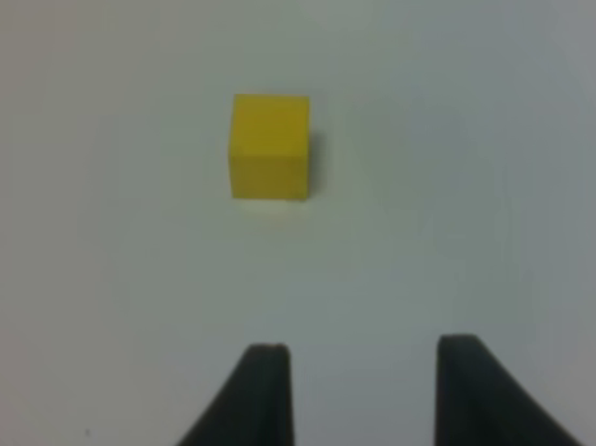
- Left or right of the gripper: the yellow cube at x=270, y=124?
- Left.
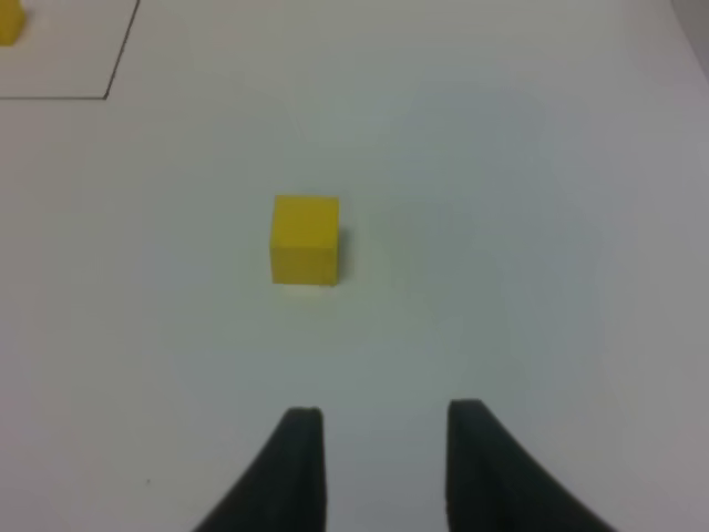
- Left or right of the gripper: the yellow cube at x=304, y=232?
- Left.
